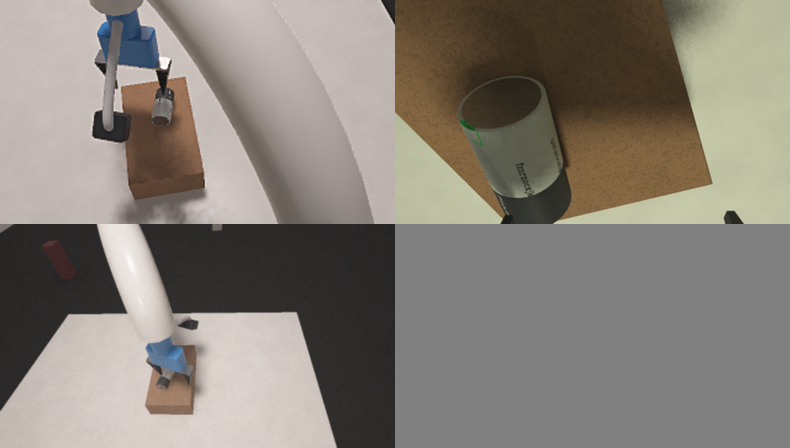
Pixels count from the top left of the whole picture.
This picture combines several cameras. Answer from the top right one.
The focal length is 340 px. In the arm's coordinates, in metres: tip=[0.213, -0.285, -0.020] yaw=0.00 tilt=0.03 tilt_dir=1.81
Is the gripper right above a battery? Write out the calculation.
Battery: pixel (518, 147)
Spot straight below the gripper: (613, 140)
Gap right in the image ~ -0.036 m
Gap up in the image ~ 0.029 m (as if seen from straight overhead; perspective puts the point's pixel below the landing spot)
Image right, in the arm's axes = (cos(yaw), sin(yaw)) = (cos(0.00), sin(0.00)) = (1.000, 0.000)
Image up, in the arm's axes = (-sin(yaw), cos(yaw)) = (0.000, 1.000)
Move = gap right * image right + gap up * image up = -0.036 * (1.000, 0.000) + 0.029 * (0.000, 1.000) = (-0.036, 0.029) m
New position = tip + move = (0.213, -0.285) + (-0.036, 0.029) = (0.177, -0.256) m
Distance to move = sqrt((-0.036)**2 + 0.029**2) = 0.046 m
Lined up (within 0.02 m)? 0.046 >= 0.02, so no
